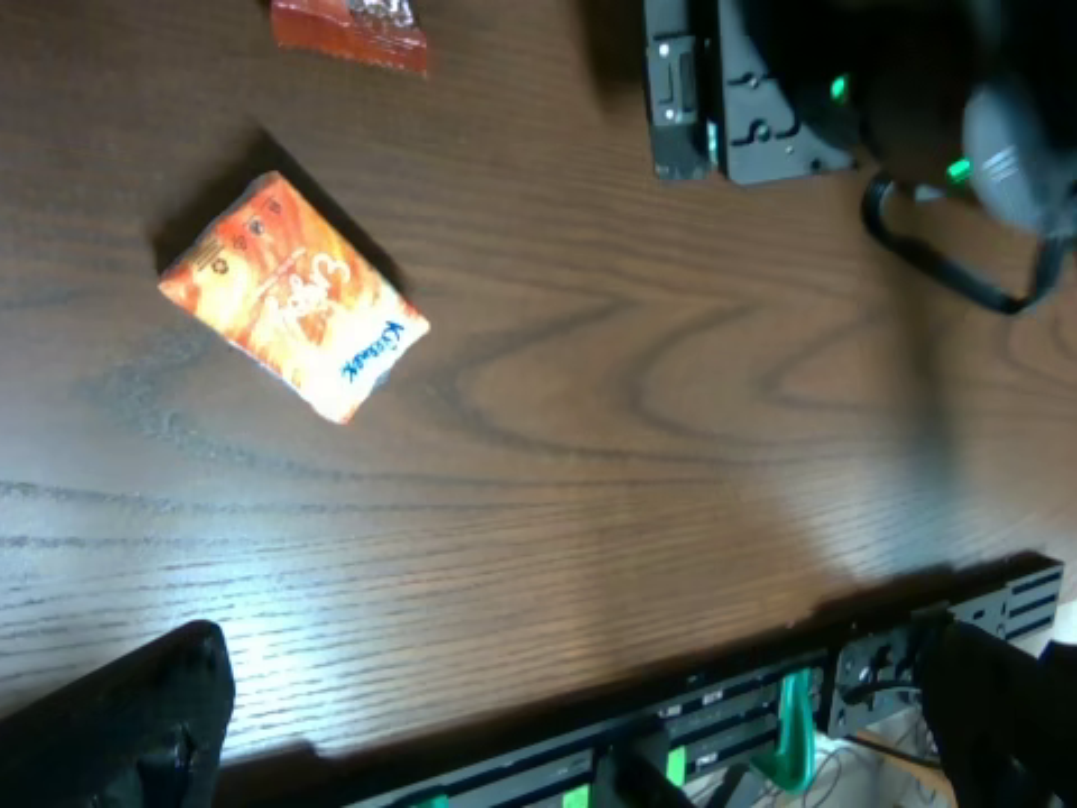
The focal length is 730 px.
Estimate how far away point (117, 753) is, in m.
0.074
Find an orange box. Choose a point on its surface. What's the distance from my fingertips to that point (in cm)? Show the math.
Where the fingertips would meet: pixel (567, 663), depth: about 9.5 cm
Orange box: pixel (272, 281), depth: about 23.3 cm
Forward = object depth - fingertip depth = 23.3 - 9.5 = 13.8 cm
Right of the fingertips: about -9.6 cm
Down from the fingertips: about -7.4 cm
Total distance = sqrt(forward^2 + right^2 + down^2) = sqrt(13.8^2 + (-9.6)^2 + (-7.4)^2) = 18.4 cm
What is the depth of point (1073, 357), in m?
0.592
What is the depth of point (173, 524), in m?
0.262
